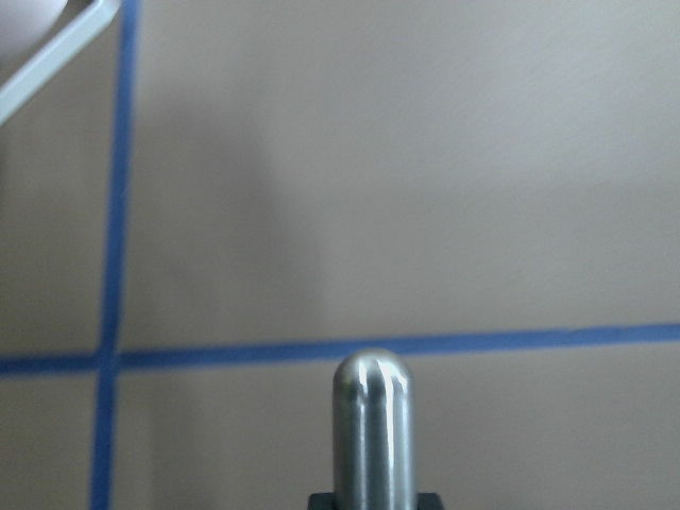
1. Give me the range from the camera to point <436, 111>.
27.3 cm.
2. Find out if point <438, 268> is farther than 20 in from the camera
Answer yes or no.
No
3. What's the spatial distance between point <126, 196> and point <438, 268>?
It comes to 16.3 cm.
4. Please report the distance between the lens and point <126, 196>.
It's roughly 25.1 cm from the lens.
